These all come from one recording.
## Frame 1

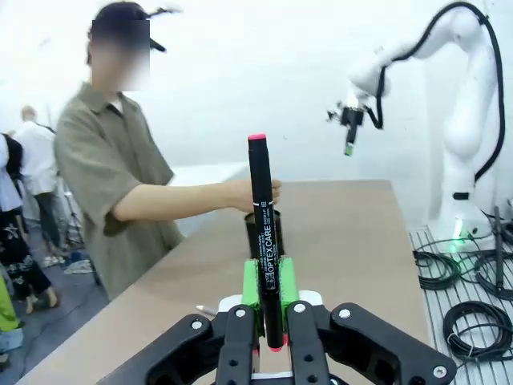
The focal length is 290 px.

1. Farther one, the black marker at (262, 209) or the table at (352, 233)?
table
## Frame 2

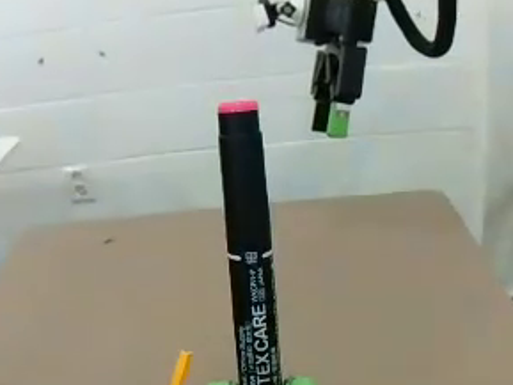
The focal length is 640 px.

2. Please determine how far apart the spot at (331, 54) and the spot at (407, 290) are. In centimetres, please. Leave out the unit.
29.0
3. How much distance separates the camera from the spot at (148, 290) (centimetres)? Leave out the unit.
69.2
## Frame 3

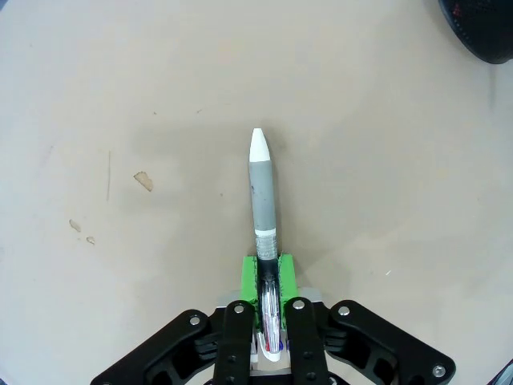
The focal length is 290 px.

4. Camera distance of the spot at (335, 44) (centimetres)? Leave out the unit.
13.4
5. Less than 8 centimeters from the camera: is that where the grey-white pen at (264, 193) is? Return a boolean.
false
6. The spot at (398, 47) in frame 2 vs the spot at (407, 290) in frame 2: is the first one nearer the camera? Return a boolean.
false
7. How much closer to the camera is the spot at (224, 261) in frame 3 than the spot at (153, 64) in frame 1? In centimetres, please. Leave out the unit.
211.4
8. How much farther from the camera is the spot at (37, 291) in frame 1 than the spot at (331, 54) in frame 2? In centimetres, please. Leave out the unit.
107.1
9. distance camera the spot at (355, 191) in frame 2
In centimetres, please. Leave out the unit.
187.4
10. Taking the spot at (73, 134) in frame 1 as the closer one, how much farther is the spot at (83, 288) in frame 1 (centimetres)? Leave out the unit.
153.1
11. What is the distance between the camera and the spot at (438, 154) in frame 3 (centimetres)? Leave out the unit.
14.6
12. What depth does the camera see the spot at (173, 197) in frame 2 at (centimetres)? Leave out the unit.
188.9
